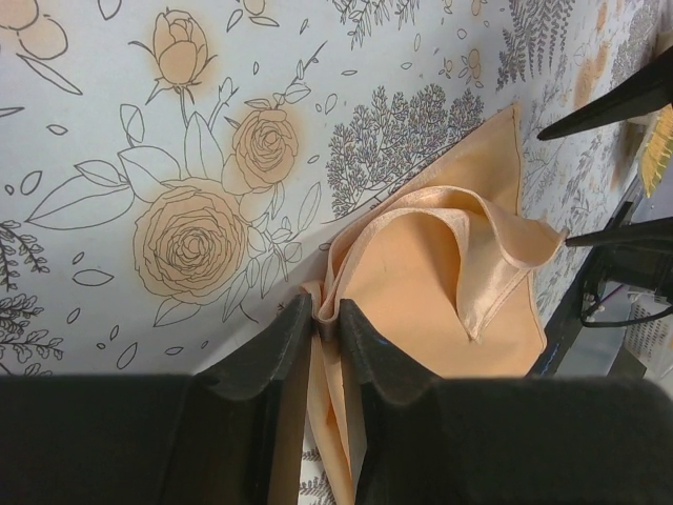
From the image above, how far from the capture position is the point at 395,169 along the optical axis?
194 mm

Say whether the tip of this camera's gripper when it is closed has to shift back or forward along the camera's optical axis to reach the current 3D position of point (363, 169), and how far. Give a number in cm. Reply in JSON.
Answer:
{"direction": "forward", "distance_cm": 2.9}

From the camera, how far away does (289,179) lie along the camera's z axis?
15.2 centimetres

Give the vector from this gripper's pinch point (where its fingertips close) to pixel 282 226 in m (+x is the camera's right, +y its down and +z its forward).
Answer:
(-0.016, -0.029, 0.006)

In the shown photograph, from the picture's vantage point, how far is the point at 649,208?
0.714 metres

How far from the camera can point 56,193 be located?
0.102 metres

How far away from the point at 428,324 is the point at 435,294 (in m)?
0.019

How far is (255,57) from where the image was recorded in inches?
5.10

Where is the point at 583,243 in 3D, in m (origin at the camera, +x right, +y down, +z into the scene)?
(0.145, -0.007, 0.233)

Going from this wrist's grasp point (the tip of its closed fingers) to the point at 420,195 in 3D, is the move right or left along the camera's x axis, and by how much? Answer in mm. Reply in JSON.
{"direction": "right", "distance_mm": 47}

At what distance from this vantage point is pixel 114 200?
111 mm

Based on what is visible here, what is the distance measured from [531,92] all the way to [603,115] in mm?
64

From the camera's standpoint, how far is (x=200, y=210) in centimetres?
13.0

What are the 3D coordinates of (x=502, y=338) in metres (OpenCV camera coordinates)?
(0.141, 0.066, 0.333)

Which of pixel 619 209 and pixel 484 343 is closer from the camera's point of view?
pixel 484 343

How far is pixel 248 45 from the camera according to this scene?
12.7 cm

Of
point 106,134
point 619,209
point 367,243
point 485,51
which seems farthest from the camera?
point 619,209

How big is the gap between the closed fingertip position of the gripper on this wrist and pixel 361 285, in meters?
0.043

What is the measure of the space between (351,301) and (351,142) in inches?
2.74

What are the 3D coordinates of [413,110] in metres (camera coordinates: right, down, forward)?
(0.040, -0.068, 0.192)

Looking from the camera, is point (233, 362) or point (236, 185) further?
point (236, 185)

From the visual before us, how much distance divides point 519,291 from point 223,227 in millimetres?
290

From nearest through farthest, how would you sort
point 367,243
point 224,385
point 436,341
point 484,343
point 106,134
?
point 224,385
point 106,134
point 367,243
point 436,341
point 484,343

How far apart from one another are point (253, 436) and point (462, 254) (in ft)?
0.681

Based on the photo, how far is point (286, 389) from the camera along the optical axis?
71 mm

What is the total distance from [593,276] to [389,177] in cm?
47.9

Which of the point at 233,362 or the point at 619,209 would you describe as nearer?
the point at 233,362
